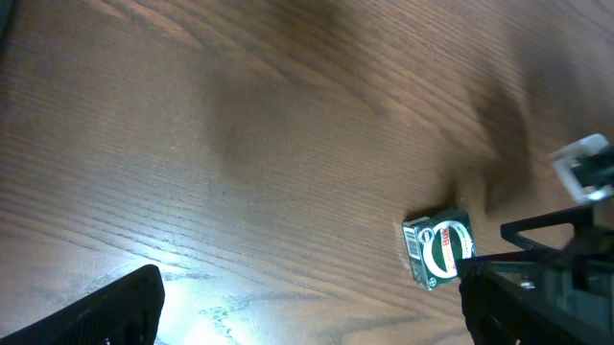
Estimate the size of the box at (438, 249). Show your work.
Actual span ≈ 6.4 cm
Opposite edges: (410, 256), (473, 242)
Apparent span = √((473 − 410)² + (256 − 242)²) = 65 px
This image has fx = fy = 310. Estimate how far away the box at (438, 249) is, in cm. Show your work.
Distance = focal length × actual span / apparent span = 310 × 6.4 / 65 = 30.5 cm
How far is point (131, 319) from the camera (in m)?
0.081
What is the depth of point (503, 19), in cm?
34.7
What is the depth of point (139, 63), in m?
0.243
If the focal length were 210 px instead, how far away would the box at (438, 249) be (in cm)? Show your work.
Distance = focal length × actual span / apparent span = 210 × 6.4 / 65 = 20.7 cm
